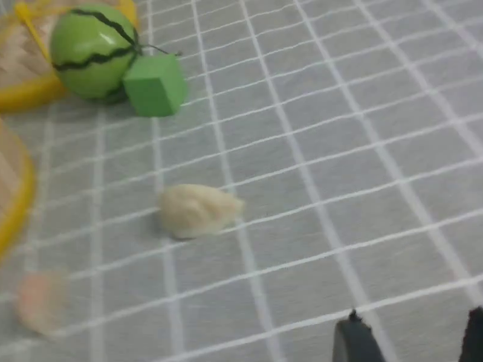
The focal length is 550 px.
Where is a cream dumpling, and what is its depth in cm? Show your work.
Location: (199, 210)
Edges: (158, 211), (243, 211)
Size in pixels = 243 - 158 = 85 px
Physical size ≈ 5.2 cm
Distance = focal length × physical size / size in pixels = 550 × 5.2 / 85 = 33.6 cm
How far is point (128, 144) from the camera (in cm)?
42.5
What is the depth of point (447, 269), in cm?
25.9
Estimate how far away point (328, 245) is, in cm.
29.3
